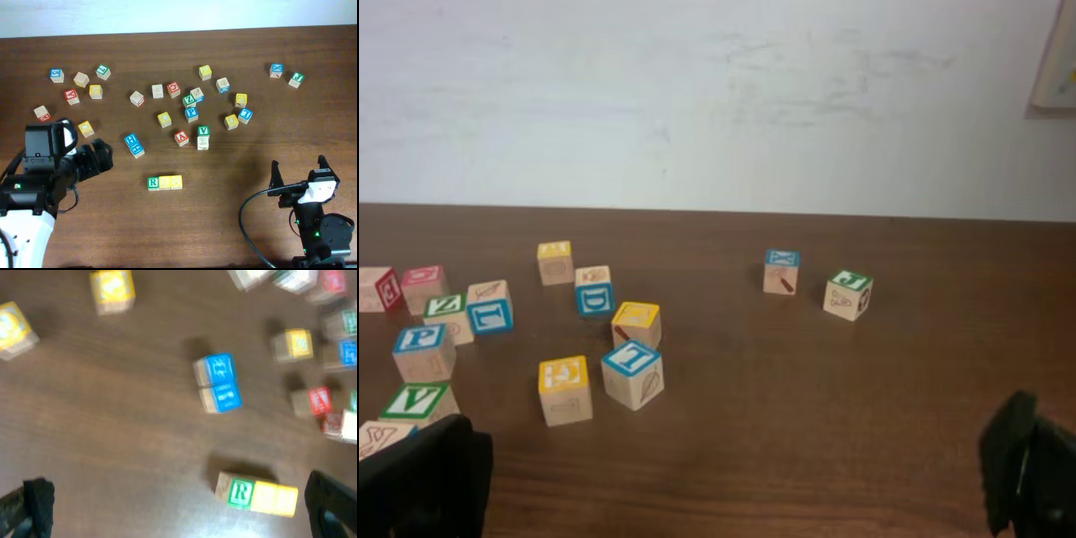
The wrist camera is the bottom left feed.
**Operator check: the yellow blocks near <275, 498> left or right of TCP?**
right

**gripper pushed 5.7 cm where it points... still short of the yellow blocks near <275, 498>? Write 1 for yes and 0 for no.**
1

